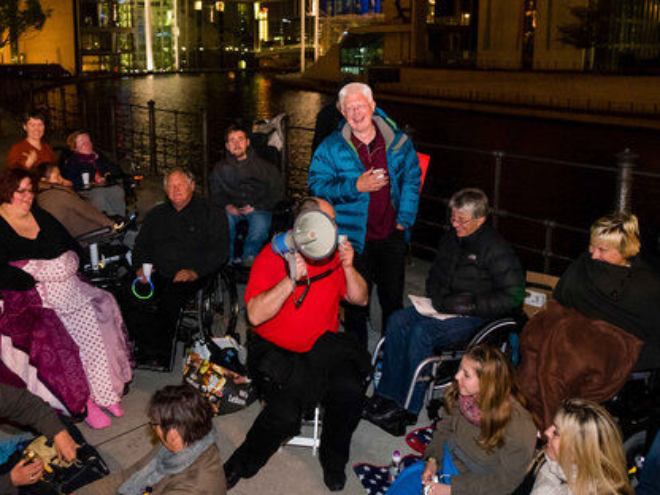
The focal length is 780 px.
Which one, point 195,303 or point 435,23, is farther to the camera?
point 435,23

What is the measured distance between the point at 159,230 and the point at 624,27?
44798mm

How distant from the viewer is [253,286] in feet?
14.6

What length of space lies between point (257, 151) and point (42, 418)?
4585mm

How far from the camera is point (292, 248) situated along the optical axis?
13.3ft

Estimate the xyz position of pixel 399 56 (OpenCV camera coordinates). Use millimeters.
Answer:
(5666, -15814, 65218)

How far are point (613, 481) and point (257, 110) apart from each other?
125 feet

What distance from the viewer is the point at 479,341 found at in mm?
4885

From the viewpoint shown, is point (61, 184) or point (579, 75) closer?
point (61, 184)

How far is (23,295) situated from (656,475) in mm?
3976

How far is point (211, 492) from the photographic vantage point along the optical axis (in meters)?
3.48

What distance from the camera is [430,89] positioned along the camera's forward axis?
50.6 m

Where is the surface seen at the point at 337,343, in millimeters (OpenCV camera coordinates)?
(39, 551, 4502)

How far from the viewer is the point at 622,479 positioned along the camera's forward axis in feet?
11.0

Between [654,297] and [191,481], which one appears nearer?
[191,481]

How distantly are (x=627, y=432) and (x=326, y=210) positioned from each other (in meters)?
2.14

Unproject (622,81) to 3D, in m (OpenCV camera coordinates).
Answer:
(13.22, -7.52, 36.57)

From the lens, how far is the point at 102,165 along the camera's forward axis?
8.63 meters

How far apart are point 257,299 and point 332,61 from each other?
6898cm

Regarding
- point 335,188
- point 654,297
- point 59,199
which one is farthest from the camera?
point 59,199

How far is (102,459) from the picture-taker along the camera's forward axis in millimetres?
4540

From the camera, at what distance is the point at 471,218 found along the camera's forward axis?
16.7ft

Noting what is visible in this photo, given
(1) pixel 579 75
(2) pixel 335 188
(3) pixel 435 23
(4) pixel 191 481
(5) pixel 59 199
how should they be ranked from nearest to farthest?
(4) pixel 191 481 < (2) pixel 335 188 < (5) pixel 59 199 < (1) pixel 579 75 < (3) pixel 435 23
